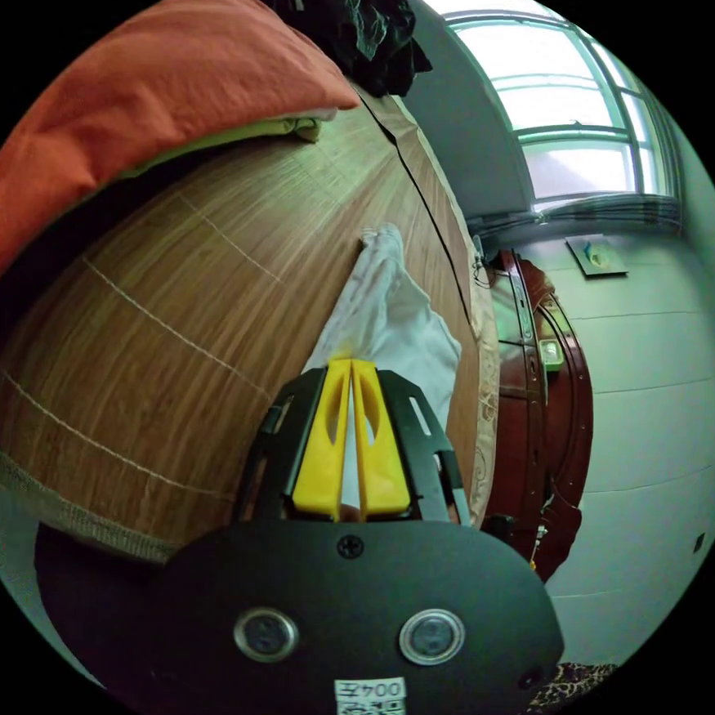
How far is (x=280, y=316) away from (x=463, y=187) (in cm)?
259.0

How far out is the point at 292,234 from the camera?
0.19 m

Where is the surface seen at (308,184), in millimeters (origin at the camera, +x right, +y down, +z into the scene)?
(-53, -196, 216)

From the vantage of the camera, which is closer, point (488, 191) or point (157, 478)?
point (157, 478)

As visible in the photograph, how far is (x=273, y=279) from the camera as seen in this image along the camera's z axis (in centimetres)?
17.1

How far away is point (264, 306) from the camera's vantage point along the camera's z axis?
6.41 inches

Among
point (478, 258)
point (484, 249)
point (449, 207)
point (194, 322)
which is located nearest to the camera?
point (194, 322)

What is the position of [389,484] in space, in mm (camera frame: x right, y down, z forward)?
(10, 40, 66)

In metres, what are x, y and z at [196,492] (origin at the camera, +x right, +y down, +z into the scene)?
(-0.096, 0.080, 0.103)

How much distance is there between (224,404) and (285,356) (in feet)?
0.21

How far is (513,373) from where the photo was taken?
1.21 m

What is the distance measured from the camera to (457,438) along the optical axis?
647mm

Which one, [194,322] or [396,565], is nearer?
[396,565]

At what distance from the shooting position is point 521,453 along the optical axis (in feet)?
3.17

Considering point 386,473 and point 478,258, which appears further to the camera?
point 478,258

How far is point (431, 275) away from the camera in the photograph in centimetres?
56.0

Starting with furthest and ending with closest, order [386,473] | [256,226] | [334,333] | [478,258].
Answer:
1. [478,258]
2. [334,333]
3. [256,226]
4. [386,473]

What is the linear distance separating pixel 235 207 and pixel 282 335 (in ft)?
0.37

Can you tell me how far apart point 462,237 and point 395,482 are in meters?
1.52

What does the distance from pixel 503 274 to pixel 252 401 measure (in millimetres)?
2162

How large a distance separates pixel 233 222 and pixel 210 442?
15.8cm

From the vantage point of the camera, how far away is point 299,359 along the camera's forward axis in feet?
0.63

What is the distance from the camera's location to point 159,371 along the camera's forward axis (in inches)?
3.94
